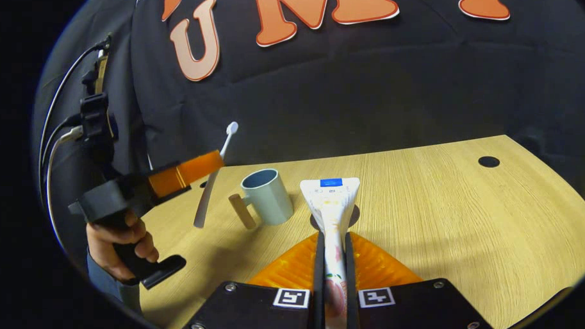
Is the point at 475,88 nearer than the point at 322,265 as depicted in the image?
No

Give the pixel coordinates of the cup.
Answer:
[269, 203]

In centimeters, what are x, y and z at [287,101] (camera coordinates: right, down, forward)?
(-1.8, -18.7, 52.1)

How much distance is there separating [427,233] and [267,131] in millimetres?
513

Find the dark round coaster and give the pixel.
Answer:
(357, 215)

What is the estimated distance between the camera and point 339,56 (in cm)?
39.2

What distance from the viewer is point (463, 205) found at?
0.236 metres

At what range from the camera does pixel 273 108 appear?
550 millimetres

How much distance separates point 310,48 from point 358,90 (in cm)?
16.2

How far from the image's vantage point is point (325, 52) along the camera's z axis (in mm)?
398

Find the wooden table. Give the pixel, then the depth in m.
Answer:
(464, 216), 0.218 m

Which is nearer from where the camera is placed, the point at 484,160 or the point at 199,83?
the point at 484,160

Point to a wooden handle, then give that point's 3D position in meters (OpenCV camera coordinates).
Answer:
[241,211], at (-0.090, 0.093, 0.342)

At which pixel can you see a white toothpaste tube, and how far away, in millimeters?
(330, 205), 146 millimeters

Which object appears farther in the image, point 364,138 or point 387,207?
point 364,138

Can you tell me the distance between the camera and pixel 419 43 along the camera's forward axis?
296 millimetres

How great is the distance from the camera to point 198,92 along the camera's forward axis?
62.9 centimetres

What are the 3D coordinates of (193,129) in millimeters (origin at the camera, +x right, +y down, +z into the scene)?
(-405, -145, 750)

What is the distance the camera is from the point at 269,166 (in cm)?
65.8

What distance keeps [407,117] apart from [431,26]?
0.854 feet

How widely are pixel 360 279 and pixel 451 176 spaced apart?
359 mm

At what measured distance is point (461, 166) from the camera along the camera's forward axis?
31.9 centimetres
